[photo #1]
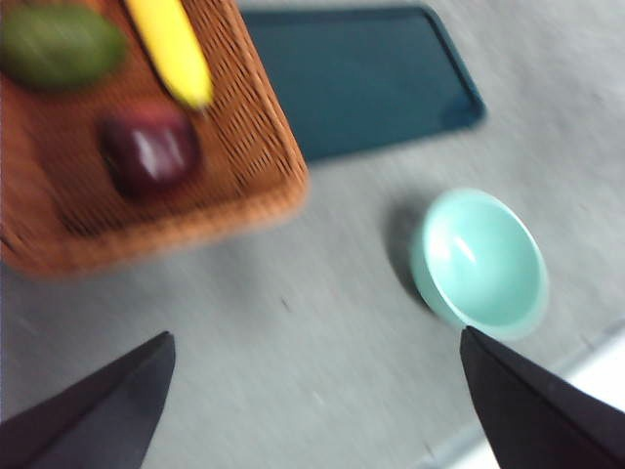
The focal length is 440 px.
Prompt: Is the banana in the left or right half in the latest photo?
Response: left

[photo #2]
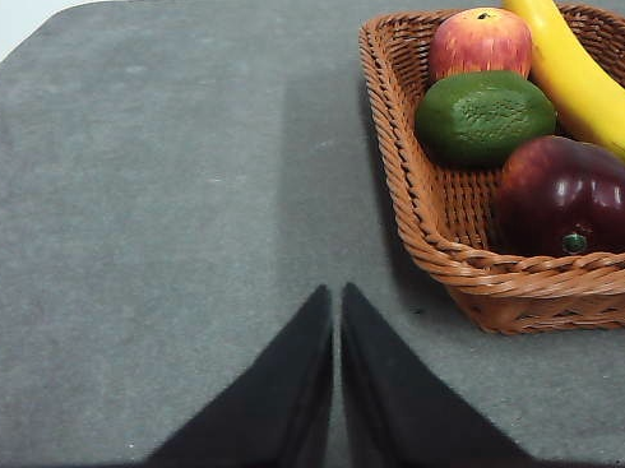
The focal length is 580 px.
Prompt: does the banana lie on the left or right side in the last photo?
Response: right

